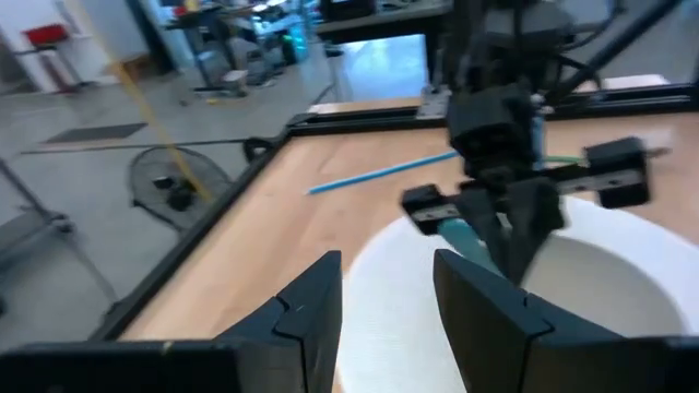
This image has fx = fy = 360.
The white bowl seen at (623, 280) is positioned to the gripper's right.
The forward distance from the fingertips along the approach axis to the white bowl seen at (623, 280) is 13.8 cm.
